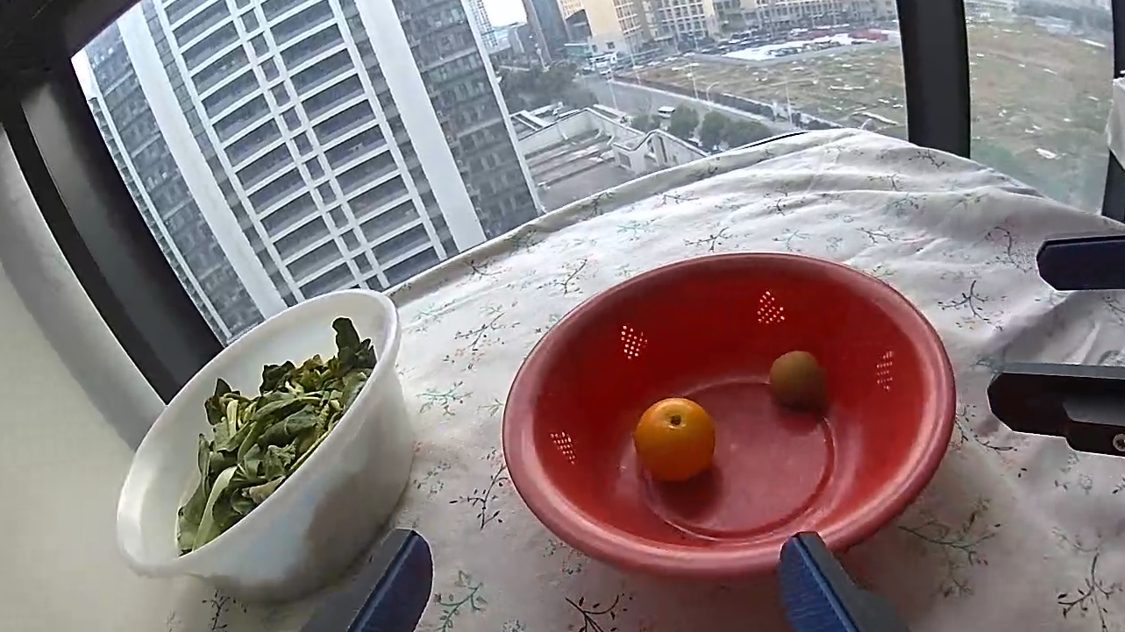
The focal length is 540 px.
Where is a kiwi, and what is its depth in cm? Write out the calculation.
Location: (797, 379)
Endpoints: (797, 351), (797, 411)
Apparent size = 411 - 351 = 60 px
Physical size ~ 3.5 cm
Depth = focal length * physical size / apparent size = 540 * 3.5 / 60 = 31.5 cm
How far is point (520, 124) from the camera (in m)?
0.618
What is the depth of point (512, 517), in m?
0.304
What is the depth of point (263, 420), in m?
0.330
